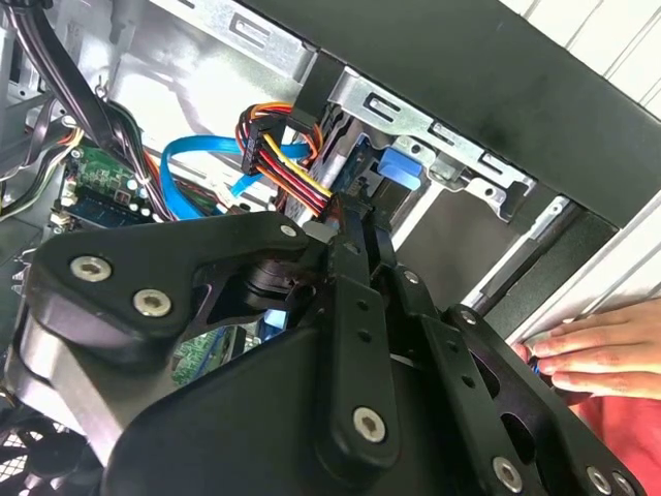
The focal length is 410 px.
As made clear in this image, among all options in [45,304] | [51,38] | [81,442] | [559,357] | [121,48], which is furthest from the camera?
[559,357]

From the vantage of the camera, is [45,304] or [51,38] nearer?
[45,304]

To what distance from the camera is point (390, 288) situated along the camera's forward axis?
0.405 ft

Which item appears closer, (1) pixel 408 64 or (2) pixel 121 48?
(1) pixel 408 64

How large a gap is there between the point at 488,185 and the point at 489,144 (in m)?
0.03

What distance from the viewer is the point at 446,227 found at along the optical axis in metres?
0.26

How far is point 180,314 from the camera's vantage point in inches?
2.84

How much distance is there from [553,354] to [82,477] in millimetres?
436

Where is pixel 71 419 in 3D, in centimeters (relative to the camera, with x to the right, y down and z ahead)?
(-4.8, 3.2, 7.5)

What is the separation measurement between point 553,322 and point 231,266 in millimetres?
420

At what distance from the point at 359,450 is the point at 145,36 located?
0.987 ft

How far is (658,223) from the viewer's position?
0.36m

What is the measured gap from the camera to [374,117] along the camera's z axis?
0.14m

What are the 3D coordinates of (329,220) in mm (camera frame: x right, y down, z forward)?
(0, -9, 149)

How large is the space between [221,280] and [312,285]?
2.8 cm

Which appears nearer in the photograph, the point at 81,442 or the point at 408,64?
the point at 408,64

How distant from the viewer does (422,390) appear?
0.09 metres

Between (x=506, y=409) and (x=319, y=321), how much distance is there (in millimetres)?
54

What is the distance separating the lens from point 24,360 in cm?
7.6

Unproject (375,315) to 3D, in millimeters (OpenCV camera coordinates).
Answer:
(11, 16, 93)

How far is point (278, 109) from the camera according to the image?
0.526 ft

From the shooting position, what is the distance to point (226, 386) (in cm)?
6.9

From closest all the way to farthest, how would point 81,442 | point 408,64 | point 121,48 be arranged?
point 408,64, point 121,48, point 81,442
